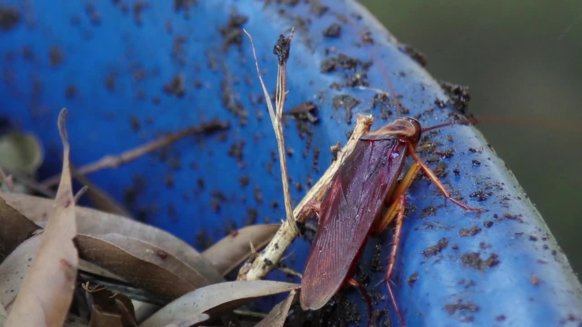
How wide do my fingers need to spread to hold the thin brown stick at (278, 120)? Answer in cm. About 0.2 cm
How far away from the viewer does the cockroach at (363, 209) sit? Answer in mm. About 148 mm
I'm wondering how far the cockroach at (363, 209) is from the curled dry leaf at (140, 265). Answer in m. About 0.040 m
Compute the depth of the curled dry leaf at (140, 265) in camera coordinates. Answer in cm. About 14.9 cm
